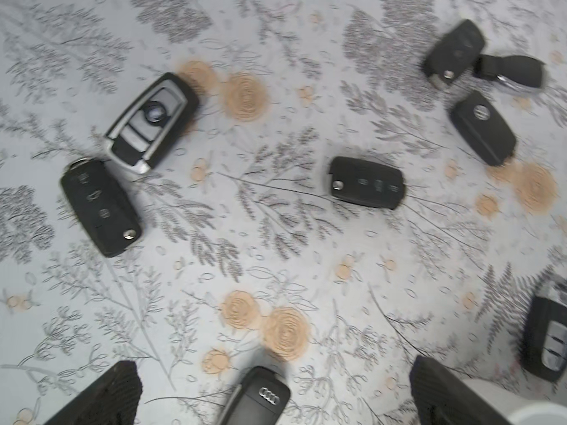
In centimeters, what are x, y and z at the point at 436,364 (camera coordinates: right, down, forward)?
(4.7, 4.4, 9.0)

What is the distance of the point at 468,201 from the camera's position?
0.27 m

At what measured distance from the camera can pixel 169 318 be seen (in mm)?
209

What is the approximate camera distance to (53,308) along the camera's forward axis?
19.5 cm

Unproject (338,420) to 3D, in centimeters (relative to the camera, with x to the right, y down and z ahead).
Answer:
(4.3, 15.3, 22.6)

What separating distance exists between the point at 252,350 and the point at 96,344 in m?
0.11

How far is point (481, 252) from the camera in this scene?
263mm

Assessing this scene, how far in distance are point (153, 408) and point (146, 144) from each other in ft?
0.59

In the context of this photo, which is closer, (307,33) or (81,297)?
(81,297)

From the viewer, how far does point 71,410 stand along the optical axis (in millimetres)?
69

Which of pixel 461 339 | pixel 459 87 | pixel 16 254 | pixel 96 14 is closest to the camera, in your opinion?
pixel 16 254

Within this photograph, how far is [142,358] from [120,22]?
0.24 metres

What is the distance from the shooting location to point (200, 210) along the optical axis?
0.22 m

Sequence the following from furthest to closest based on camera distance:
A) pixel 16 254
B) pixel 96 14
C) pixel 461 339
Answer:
pixel 461 339
pixel 96 14
pixel 16 254

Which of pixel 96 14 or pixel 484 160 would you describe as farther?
pixel 484 160

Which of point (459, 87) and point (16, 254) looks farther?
point (459, 87)

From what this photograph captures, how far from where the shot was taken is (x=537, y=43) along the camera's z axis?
294 millimetres

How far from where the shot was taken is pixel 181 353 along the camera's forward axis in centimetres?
20.8

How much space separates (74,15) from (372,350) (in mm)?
344

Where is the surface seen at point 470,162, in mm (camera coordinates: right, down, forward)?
(171, -43, 268)

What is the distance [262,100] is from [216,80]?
4.1 cm

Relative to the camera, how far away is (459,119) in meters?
0.26

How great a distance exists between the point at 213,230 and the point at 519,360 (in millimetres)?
286
